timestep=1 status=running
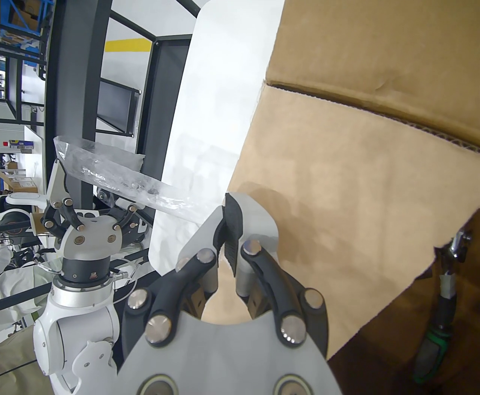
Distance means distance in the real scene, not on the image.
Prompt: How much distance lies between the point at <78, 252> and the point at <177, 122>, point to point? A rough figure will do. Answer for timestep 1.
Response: 28cm

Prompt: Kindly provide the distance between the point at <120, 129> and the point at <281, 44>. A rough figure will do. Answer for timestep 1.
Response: 159cm

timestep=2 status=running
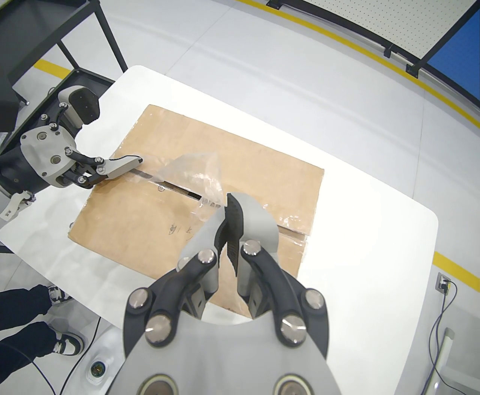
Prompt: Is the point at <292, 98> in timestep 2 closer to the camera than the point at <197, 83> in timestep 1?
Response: No

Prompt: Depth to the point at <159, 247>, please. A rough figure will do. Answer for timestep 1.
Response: 45cm

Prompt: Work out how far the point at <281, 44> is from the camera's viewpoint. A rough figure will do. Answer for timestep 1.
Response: 9cm

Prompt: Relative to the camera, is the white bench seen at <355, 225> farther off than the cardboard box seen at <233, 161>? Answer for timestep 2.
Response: Yes

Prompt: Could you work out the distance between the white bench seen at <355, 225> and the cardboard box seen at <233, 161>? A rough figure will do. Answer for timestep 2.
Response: 36cm

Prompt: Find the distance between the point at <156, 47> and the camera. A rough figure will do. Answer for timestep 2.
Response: 137cm

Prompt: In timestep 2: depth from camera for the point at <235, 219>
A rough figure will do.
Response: 10cm

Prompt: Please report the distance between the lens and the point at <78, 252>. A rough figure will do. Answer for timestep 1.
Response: 22cm

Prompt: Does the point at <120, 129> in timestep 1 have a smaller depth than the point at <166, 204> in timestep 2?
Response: No

